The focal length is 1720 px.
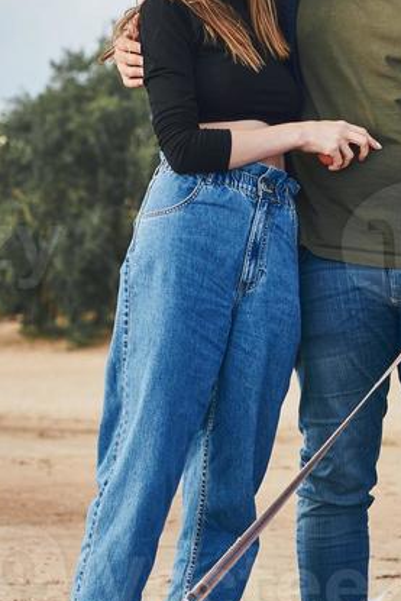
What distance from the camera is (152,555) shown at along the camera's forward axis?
182 inches

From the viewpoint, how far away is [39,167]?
30.9 meters

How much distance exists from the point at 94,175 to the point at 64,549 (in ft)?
70.3

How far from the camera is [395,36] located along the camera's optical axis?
183 inches

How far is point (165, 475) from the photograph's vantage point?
4.48 meters

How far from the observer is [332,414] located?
15.7 ft

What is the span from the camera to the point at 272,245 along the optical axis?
4510 mm

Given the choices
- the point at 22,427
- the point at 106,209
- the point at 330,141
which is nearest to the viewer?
the point at 330,141

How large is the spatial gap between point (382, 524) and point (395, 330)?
6.55 metres

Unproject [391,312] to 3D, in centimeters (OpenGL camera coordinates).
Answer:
(53, -3, -476)

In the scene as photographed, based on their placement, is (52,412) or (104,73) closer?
(52,412)

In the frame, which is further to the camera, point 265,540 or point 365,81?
point 265,540

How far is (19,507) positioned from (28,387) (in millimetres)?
11548

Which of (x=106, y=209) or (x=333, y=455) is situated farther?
(x=106, y=209)

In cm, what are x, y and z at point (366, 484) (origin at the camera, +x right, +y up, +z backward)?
(47, -52, -490)

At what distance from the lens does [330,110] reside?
469 cm

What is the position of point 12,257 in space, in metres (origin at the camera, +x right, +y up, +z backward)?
(-3.24, 0.75, -29.77)

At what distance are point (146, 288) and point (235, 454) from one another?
50 centimetres

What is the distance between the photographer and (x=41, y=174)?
1216 inches

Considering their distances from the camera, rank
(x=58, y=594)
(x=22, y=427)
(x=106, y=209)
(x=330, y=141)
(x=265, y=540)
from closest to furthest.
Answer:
(x=330, y=141)
(x=58, y=594)
(x=265, y=540)
(x=22, y=427)
(x=106, y=209)

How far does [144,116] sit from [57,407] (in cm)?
1089

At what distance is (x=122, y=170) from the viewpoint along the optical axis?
30.7 meters

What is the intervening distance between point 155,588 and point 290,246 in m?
4.22
